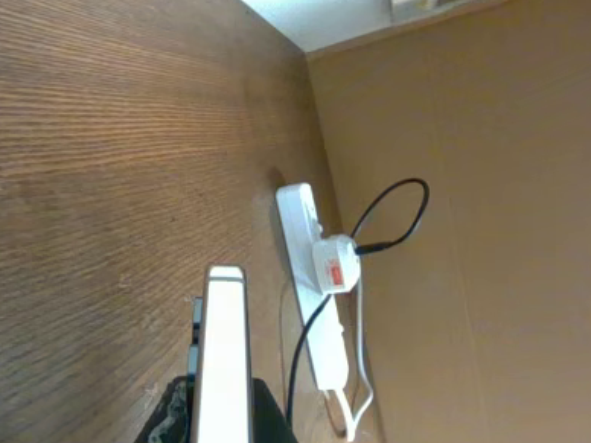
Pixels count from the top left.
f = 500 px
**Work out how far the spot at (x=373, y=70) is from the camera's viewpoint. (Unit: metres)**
0.832 metres

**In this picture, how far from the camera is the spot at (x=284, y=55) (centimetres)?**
65.5 centimetres

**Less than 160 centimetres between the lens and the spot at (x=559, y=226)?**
yes

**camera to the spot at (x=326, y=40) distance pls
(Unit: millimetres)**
786 millimetres

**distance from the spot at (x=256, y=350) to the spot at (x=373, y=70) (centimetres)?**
61.1 centimetres

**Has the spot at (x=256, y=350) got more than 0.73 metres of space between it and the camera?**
no

